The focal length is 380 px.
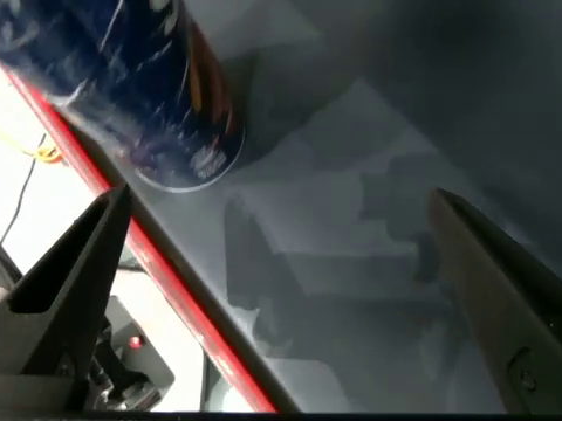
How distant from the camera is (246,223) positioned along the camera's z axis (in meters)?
0.224

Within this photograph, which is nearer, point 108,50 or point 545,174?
point 108,50

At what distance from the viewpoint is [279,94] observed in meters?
0.239

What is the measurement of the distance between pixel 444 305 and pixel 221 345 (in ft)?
0.406

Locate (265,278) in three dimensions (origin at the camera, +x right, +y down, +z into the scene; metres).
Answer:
(-0.009, 0.039, 0.218)

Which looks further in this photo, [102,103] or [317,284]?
[317,284]

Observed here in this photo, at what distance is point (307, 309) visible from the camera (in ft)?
0.703

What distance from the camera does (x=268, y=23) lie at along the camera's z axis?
24.9cm

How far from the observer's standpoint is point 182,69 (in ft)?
0.431

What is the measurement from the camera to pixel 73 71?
10.0 cm

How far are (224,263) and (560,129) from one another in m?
0.209

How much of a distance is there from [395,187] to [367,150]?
2.8 centimetres

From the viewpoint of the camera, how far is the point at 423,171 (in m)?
0.227

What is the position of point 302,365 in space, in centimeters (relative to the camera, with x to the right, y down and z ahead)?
(1.1, 8.5, 20.9)

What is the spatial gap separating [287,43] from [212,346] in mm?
191

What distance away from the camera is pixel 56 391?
0.197 ft

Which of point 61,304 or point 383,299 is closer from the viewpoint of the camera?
point 61,304

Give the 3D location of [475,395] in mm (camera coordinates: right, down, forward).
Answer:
(100, 96, 204)

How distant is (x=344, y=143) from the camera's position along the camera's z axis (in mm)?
232

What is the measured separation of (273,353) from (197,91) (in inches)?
5.64

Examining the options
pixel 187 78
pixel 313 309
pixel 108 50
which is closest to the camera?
pixel 108 50

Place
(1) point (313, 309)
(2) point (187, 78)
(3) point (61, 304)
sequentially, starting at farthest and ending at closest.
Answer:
(1) point (313, 309) > (2) point (187, 78) > (3) point (61, 304)

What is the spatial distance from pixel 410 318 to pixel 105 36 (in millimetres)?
194
